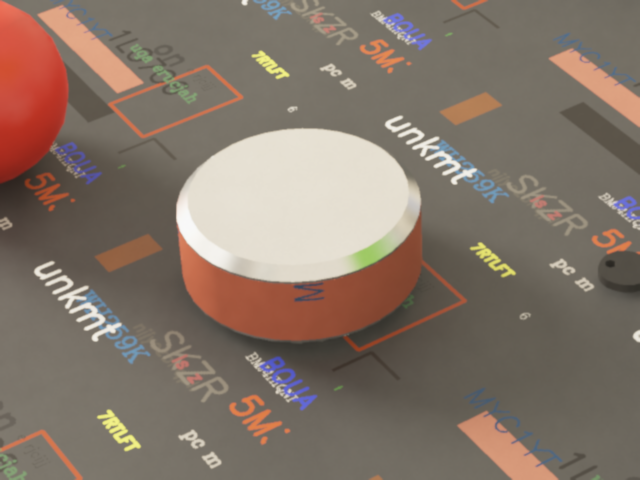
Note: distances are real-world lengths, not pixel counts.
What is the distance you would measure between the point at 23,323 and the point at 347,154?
128 mm

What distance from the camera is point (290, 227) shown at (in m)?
0.77

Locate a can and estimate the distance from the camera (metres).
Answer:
(300, 235), 0.764 metres

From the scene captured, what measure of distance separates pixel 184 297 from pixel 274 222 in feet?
0.16

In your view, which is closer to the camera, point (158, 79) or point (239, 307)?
point (239, 307)

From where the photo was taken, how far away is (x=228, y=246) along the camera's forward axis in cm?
76.1

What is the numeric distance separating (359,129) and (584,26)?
113 millimetres

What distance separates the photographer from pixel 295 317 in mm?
761

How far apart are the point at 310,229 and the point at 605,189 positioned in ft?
0.42

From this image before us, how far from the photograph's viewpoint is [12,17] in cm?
82.7

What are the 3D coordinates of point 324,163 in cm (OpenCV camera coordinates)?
(0.2, -2.7, 79.5)

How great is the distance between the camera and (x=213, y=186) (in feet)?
2.58

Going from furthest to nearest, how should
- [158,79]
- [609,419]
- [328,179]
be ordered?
[158,79] > [328,179] > [609,419]

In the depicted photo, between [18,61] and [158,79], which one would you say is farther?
[158,79]

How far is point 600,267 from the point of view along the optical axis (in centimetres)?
79.3

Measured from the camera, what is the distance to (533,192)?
83.4 cm

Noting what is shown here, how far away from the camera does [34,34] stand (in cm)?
82.8

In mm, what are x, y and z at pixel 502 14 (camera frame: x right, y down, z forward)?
(75, -93, 927)
